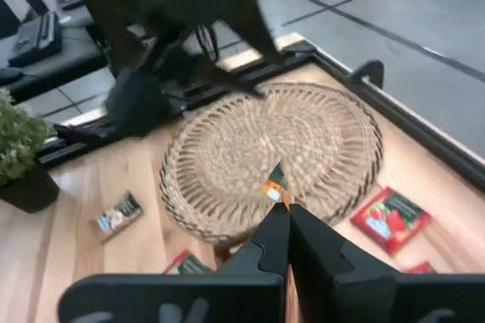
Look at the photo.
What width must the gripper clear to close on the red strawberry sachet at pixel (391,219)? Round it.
About 6 centimetres, judging by the image.
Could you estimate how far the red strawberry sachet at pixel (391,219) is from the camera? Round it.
The camera is 36 centimetres from the red strawberry sachet at pixel (391,219).
